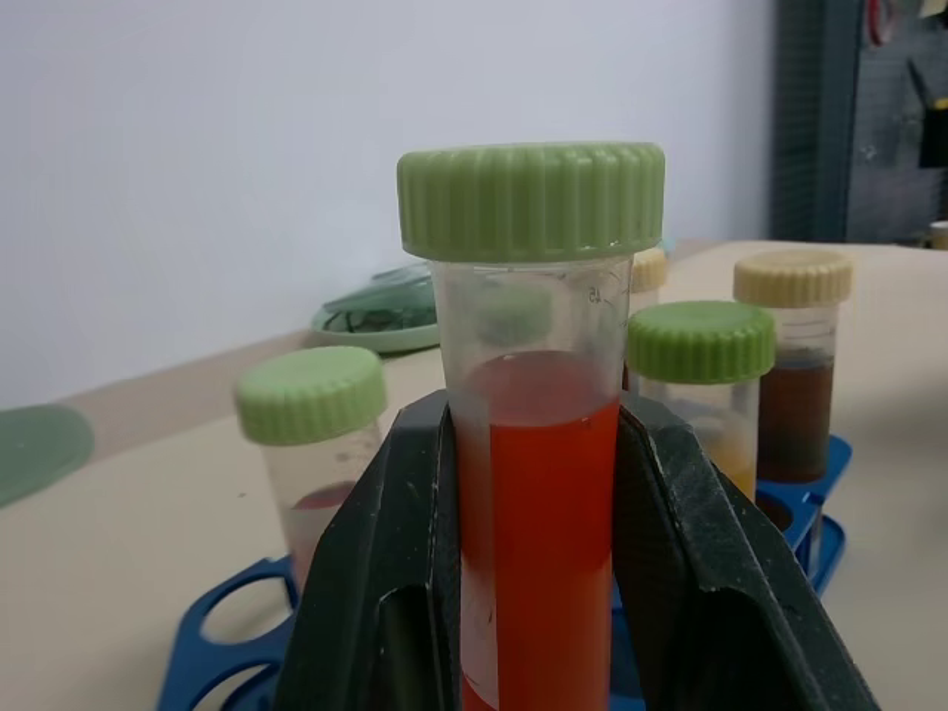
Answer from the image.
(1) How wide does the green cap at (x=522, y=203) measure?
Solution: 1.3cm
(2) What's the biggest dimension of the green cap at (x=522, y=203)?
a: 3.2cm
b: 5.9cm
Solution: a
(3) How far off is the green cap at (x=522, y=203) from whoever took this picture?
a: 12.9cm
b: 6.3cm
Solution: b
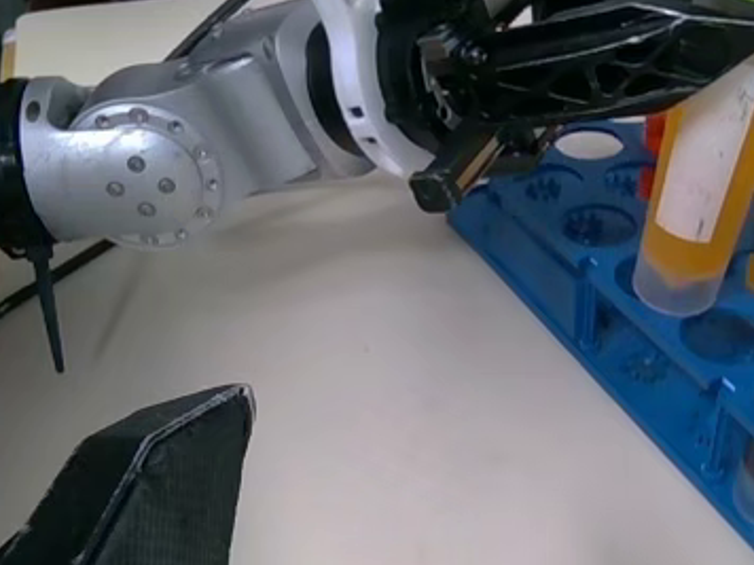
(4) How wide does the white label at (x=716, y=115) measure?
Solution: 1.8cm
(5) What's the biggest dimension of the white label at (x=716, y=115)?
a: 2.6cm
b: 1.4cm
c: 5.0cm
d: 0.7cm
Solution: c
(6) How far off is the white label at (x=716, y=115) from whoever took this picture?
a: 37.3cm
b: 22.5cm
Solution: b
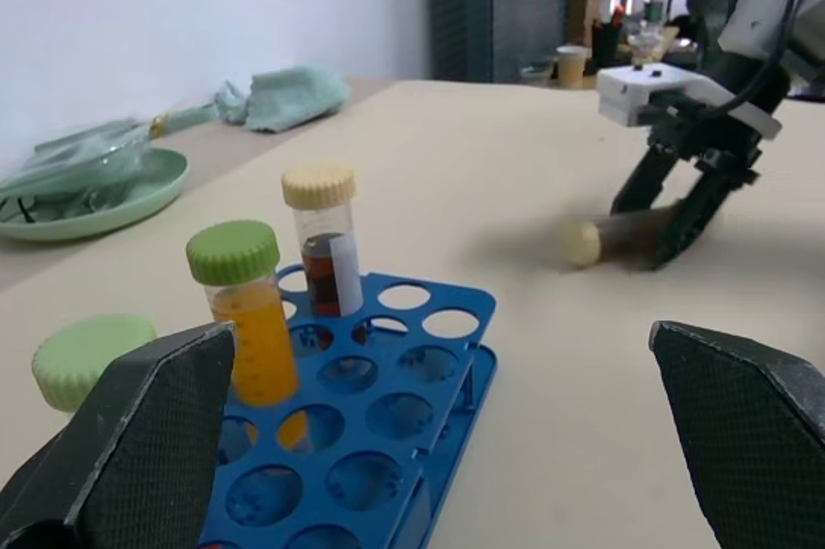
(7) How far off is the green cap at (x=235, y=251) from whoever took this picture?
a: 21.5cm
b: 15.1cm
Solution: a
